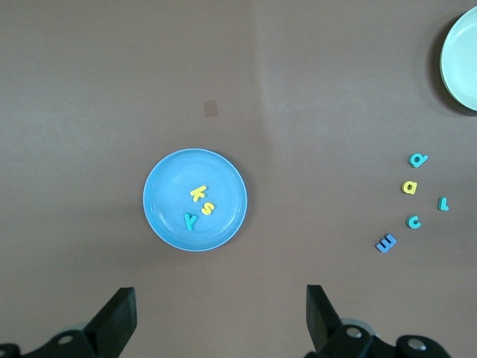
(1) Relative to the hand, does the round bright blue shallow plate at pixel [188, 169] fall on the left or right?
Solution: Left!
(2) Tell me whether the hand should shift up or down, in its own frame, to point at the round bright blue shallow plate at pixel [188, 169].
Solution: Go up.
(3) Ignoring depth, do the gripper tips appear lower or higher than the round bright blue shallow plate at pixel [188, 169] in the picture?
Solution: The gripper tips are lower in the picture.
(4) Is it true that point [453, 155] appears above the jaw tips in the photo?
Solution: Yes.
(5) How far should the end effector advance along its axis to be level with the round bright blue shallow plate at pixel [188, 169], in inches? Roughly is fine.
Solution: About 16 in, forward only.
